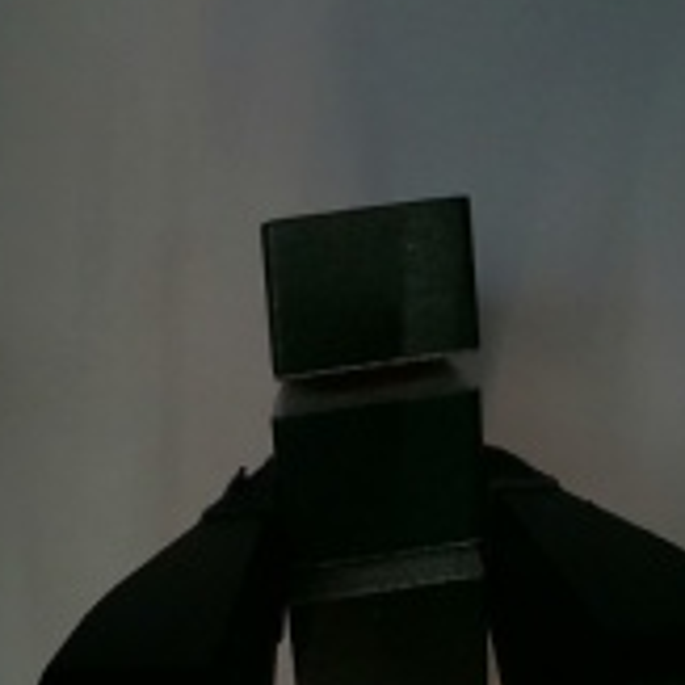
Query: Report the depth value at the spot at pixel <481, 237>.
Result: 17.3 cm, roughly.
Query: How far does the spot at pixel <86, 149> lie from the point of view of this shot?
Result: 19.7 cm.
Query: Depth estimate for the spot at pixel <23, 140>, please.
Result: 20.1 cm or so.
